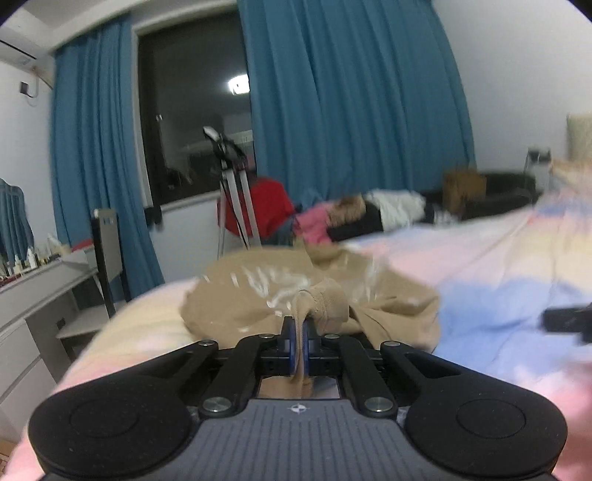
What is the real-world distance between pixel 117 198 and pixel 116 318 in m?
1.316

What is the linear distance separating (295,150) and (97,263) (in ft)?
4.129

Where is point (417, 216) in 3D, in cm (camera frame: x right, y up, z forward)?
(56.0, 17.3, 121.6)

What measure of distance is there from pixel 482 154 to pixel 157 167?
2.382m

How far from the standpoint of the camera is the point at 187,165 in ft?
5.698

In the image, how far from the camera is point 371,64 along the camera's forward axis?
1518mm

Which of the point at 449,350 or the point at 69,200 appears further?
the point at 69,200

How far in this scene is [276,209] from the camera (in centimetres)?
136.0

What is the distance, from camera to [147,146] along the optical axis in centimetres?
164.7

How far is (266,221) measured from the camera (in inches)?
53.97

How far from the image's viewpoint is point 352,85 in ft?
5.091

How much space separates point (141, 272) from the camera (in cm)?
156.9

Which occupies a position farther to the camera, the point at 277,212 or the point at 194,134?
the point at 194,134

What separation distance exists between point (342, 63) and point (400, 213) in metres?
1.100

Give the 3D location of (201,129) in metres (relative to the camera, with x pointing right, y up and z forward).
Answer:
(-0.668, 0.851, 1.690)

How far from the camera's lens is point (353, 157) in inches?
66.17

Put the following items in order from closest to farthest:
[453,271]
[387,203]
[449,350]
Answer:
[449,350]
[453,271]
[387,203]

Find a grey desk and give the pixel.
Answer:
(33, 296)
